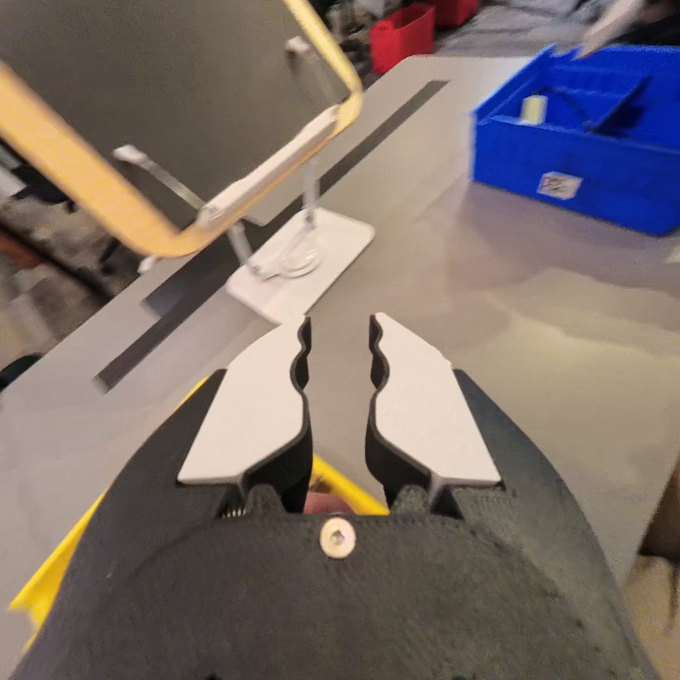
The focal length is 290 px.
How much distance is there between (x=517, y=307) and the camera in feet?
1.17

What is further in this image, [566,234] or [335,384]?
[566,234]

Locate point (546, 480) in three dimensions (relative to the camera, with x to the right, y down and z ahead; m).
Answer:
(0.045, 0.030, 0.062)

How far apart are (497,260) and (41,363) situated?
0.76 meters

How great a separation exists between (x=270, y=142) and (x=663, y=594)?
569mm

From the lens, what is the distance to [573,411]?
287mm

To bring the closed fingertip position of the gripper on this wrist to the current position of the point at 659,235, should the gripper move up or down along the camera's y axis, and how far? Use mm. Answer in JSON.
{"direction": "up", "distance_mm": 120}

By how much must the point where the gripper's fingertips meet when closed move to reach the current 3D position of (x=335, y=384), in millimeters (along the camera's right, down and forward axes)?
(-5, 66, 216)

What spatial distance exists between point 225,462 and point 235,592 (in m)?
0.03

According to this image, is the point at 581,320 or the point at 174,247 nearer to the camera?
the point at 174,247

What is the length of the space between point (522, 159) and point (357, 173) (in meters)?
0.29

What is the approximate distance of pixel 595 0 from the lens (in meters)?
1.95

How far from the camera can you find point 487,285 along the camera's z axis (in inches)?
14.99

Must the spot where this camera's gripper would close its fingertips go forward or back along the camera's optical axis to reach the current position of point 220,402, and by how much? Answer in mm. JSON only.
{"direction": "back", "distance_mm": 62}

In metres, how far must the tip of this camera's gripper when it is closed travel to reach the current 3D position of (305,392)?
0.24

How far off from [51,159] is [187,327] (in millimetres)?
252

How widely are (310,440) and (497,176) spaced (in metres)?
0.53

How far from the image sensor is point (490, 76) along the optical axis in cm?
63.9

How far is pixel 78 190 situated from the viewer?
0.26m

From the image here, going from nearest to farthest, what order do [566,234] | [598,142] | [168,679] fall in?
[168,679] < [598,142] < [566,234]

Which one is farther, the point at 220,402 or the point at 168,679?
the point at 220,402

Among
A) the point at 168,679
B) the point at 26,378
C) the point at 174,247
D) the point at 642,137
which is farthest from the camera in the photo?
the point at 26,378

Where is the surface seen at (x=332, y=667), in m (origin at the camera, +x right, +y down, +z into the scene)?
(-0.001, 0.042, 0.037)

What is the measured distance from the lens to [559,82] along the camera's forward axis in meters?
0.47

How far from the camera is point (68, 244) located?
6.831 feet

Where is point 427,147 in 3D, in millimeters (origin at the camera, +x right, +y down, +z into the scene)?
(172, -378, 561)

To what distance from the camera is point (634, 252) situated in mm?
356
